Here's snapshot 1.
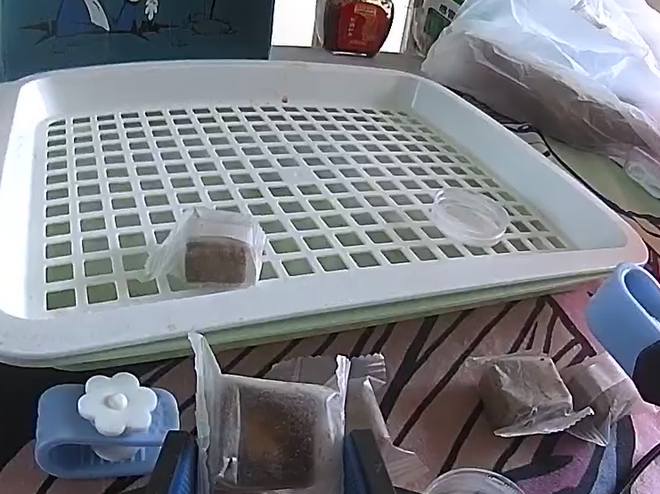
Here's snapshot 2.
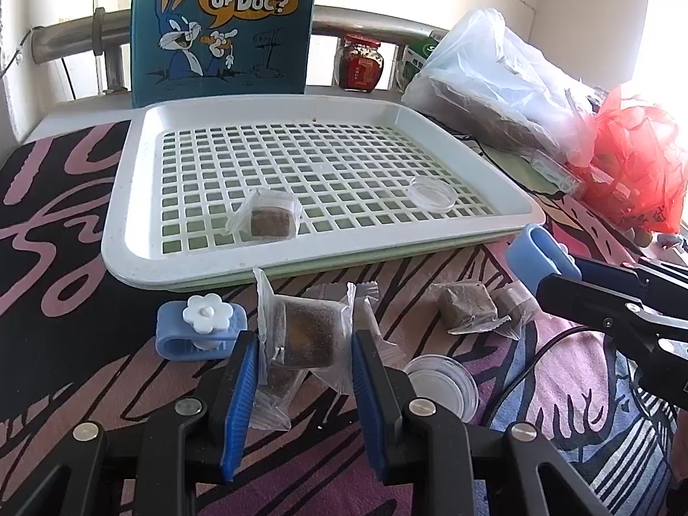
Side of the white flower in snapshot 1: left.
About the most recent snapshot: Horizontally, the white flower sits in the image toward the left.
